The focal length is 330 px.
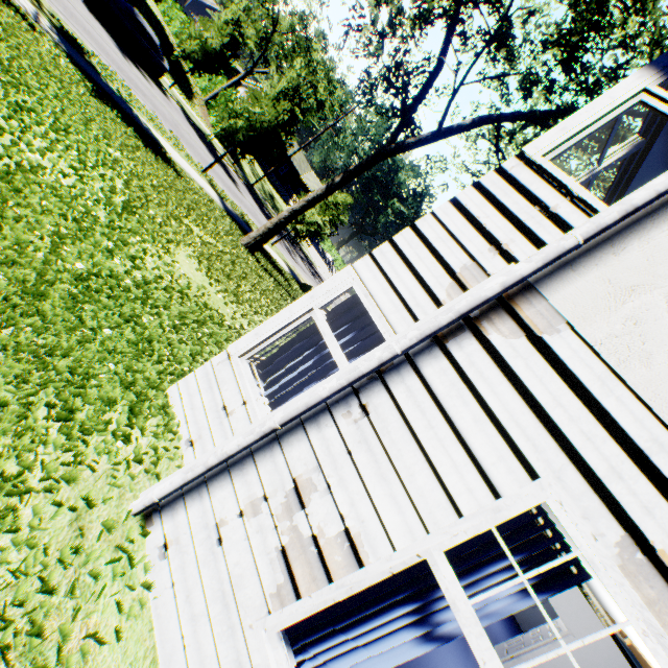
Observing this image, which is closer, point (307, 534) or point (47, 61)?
point (307, 534)

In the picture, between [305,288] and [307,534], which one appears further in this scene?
[305,288]

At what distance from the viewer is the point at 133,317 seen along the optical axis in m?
4.10

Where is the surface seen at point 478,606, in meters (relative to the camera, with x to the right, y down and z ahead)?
(0.85, 1.60, 1.96)

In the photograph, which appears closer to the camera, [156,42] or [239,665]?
[239,665]

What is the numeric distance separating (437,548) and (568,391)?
118 cm

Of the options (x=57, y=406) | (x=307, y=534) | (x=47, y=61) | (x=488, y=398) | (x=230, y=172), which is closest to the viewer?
(x=488, y=398)

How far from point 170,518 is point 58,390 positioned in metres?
1.36

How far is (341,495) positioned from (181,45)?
30.3 metres

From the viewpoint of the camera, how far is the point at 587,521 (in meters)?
1.74

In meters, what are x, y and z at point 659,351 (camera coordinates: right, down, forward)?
(1.81, 0.10, 1.85)

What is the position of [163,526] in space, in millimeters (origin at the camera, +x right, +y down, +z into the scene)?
(-1350, 1524, 2643)

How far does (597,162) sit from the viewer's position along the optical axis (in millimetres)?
3713

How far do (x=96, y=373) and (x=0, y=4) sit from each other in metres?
11.7

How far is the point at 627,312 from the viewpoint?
1966mm

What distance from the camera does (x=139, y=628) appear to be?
231 cm

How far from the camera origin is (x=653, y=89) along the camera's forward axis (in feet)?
9.41

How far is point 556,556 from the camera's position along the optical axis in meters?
2.01

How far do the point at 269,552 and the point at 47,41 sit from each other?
14.9m

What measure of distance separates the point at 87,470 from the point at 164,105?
23369mm

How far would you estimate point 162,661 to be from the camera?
2.31m

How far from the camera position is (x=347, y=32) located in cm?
1320

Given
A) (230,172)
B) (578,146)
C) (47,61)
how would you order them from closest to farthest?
(47,61) → (578,146) → (230,172)
